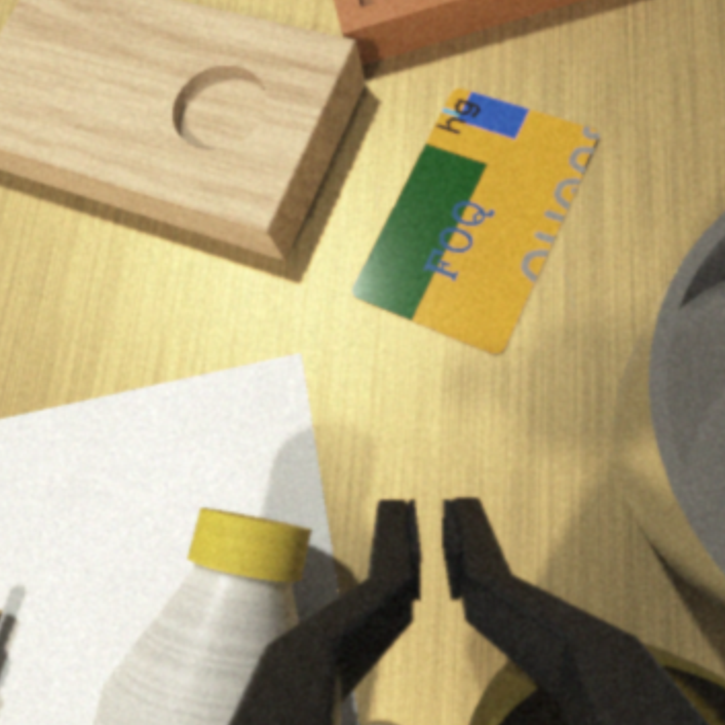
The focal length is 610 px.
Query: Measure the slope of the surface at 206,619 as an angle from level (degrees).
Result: About 25°
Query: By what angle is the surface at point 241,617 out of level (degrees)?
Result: About 35°
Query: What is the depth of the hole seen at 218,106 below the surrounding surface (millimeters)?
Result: About 5 mm
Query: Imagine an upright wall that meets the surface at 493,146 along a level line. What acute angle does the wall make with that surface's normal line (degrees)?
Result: About 0°
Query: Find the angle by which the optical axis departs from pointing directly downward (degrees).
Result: About 18°
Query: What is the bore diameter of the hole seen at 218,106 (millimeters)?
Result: About 33 mm
